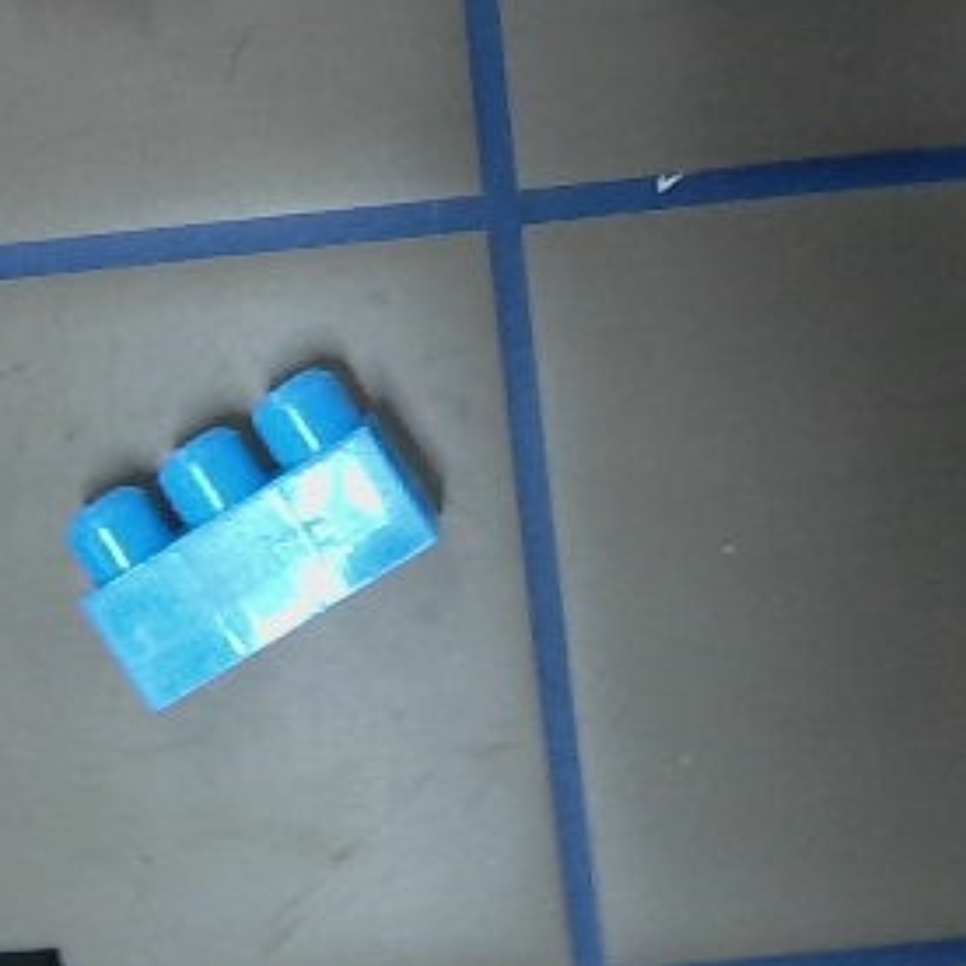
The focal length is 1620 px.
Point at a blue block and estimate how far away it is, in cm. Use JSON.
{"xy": [278, 530], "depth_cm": 44.4}
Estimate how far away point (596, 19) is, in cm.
45.4
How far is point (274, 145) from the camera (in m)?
0.46
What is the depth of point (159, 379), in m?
0.47
